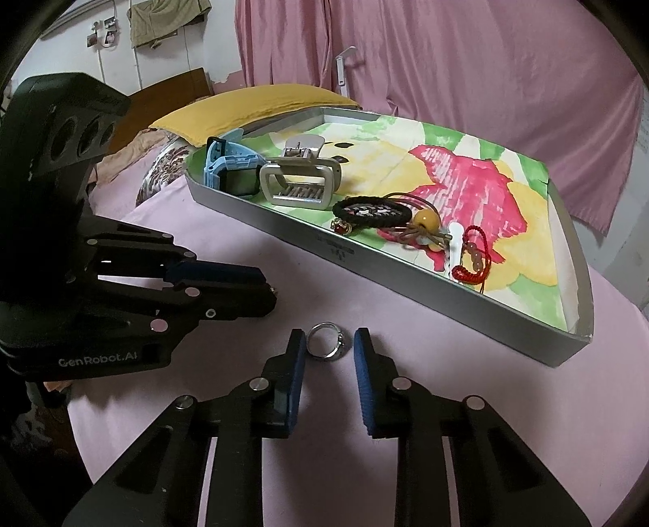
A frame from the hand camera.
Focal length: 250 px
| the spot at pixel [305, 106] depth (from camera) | 60.8cm |
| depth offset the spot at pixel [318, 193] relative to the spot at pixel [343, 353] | 7.3cm |
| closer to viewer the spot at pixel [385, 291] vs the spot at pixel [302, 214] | the spot at pixel [385, 291] |
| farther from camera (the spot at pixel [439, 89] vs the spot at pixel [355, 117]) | the spot at pixel [439, 89] |
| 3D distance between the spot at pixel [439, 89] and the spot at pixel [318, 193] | 116.4cm |
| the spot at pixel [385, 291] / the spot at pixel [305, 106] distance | 68.7cm |
